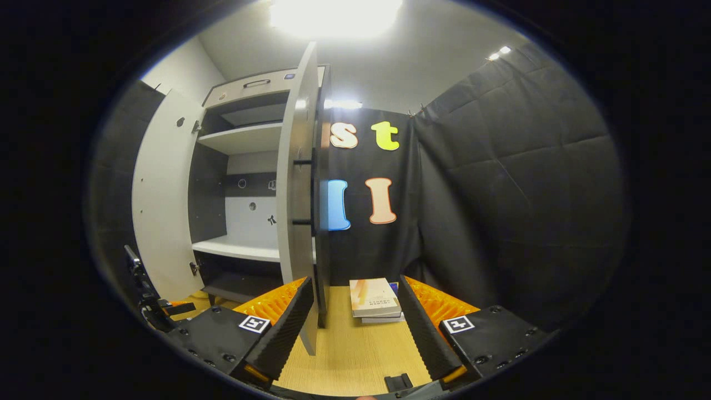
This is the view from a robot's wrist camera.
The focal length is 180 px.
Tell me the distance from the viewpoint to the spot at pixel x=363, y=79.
about 55.0 in
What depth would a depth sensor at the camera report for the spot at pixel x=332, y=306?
about 26.9 in
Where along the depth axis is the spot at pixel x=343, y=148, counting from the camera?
about 41.0 in
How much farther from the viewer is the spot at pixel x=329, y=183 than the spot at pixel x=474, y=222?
about 9.5 in
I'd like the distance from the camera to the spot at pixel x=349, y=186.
about 39.6 in
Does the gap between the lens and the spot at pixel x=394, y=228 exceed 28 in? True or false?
true
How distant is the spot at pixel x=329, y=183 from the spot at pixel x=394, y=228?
about 19.6 in
